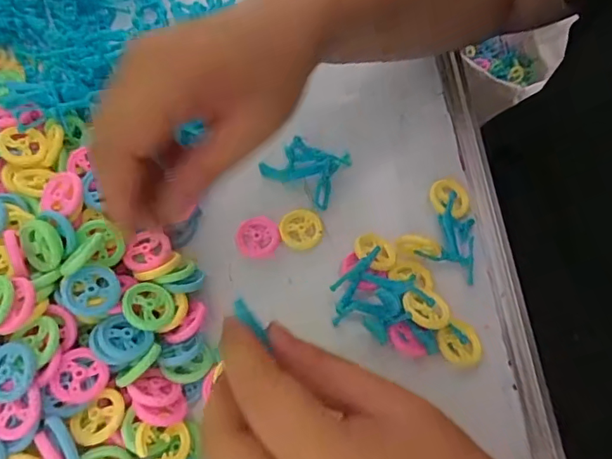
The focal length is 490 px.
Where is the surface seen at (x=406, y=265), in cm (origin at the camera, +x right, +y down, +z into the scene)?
(6.7, 2.4, 32.8)

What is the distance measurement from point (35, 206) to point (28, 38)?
16.8 cm

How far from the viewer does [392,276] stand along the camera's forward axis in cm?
32.0

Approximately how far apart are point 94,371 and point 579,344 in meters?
0.45

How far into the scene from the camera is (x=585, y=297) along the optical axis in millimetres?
491

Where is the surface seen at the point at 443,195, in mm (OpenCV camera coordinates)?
(97, -24, 344)

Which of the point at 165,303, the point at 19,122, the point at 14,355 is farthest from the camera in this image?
the point at 19,122

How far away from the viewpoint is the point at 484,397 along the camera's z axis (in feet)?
0.99

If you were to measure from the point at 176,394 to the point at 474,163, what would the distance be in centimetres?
27.6

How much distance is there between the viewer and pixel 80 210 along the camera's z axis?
0.29 m

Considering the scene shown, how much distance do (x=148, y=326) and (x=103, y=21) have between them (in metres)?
0.27

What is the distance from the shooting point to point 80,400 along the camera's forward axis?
10.22 inches

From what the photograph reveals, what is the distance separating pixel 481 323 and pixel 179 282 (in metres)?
0.19

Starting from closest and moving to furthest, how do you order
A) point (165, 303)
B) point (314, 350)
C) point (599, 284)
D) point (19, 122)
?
point (314, 350) → point (165, 303) → point (19, 122) → point (599, 284)

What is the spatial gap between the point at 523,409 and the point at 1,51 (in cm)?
45.7

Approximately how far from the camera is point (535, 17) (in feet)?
1.22

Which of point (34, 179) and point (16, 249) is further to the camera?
point (34, 179)

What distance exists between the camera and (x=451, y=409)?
301mm

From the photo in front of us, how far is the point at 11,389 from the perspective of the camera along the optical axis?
0.25 meters

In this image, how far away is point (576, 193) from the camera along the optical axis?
49.0cm

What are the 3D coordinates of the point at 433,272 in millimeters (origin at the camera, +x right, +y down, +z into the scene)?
(85, 29, 326)

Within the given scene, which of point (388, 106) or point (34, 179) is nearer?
point (34, 179)

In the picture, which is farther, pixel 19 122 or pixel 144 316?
pixel 19 122
